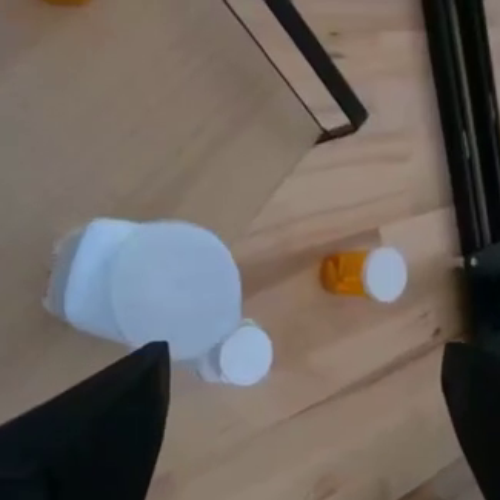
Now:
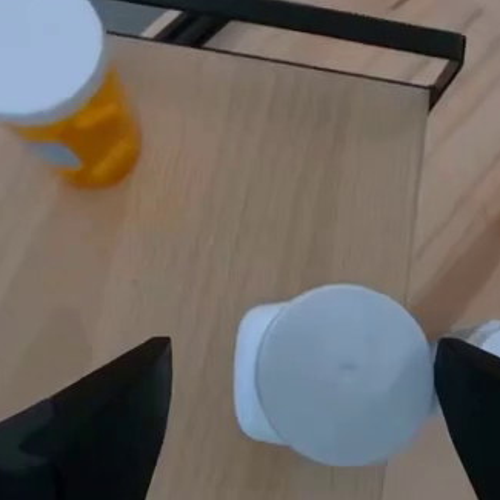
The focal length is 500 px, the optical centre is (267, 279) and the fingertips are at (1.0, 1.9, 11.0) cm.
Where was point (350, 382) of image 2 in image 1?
[176, 298]
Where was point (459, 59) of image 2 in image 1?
[355, 126]
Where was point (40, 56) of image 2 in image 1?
out of view
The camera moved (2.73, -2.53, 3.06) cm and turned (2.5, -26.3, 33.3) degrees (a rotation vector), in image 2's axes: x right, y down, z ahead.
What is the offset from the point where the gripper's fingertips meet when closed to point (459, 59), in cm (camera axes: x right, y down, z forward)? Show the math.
Same point in image 1: (355, 126)
Lens distortion: small
Without the rotation = (355, 126) rotated by (-2.5, 26.3, -33.3) degrees = (495, 29)
Disparity in x = 495 - 459 = 36 px
Pixels from centre = 495 - 267 = 228 px
Depth = (focal length * move right - pixels from centre * move ahead) / disparity = (500 * 2.73 - 228 * 3.06) / 36 = (1365 - 697.68) / 36 = 667.32 / 36 = 18.5 cm
Right of the camera = (x - centre x) * depth / focal length = (459 - 267) * 18.5 / 500 = 7.1 cm
Down from the camera = (y - centre y) * depth / focal length = (59 - 279) * 18.5 / 500 = -8.1 cm
Offset = (right, down, depth) - fingertips = (7.1, -8.1, 18.5) - (1.0, 1.9, 11.0) = (6.1, -10.0, 7.5) cm
Would closing now pinch that exact spot? no
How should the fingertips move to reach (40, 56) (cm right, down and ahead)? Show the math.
Same point in image 1: out of view, so can't triangulate
Depth by eye: about 13.8 cm
Right of the camera = (x - centre x) * depth / focal length = (40 - 267) * 13.8 / 500 = -6.3 cm
Down from the camera = (y - centre y) * depth / focal length = (56 - 279) * 13.8 / 500 = -6.2 cm
Offset = (right, down, depth) - fingertips = (-6.3, -6.2, 13.8) - (1.0, 1.9, 11.0) = (-7.3, -8.1, 2.8) cm
Would closing now pinch that exact spot? no
